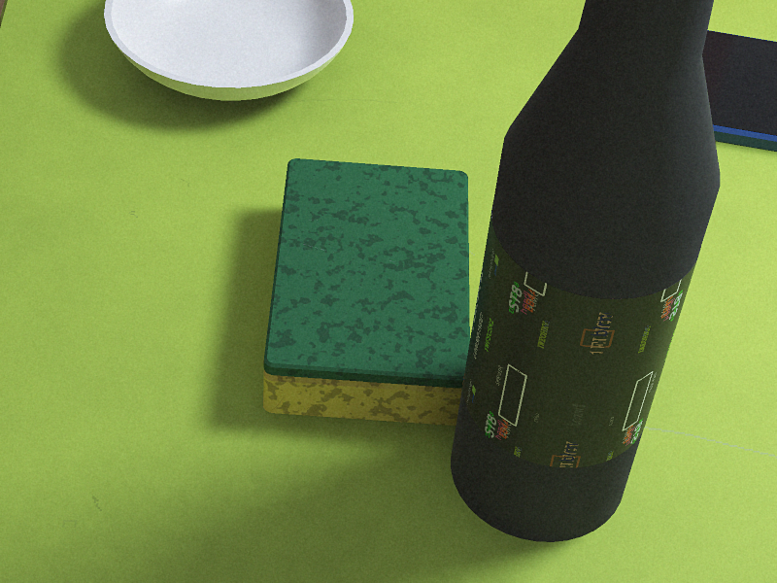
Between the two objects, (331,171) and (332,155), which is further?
(332,155)

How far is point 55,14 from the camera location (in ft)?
2.152

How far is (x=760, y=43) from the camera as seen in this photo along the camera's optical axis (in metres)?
0.665

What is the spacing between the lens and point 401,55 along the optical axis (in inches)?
25.70

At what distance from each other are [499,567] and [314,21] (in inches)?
11.27

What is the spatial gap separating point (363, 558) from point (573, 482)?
72 millimetres

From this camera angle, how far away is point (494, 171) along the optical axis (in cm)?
60.2

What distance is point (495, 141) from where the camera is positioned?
615 mm

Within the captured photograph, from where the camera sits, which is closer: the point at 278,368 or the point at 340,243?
the point at 278,368

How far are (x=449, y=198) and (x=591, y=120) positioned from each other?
185mm

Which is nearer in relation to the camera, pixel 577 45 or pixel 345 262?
pixel 577 45

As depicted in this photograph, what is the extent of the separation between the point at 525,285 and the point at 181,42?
29.5 centimetres

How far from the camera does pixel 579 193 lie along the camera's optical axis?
1.224ft

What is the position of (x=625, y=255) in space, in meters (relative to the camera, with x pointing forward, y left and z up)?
(0.380, -0.062, 0.010)

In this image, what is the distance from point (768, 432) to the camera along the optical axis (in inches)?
20.22

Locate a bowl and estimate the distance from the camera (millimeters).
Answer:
(229, 43), 643 millimeters

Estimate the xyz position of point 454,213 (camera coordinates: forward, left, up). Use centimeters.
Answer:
(54.2, -2.5, 2.9)

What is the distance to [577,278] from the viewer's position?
0.388m
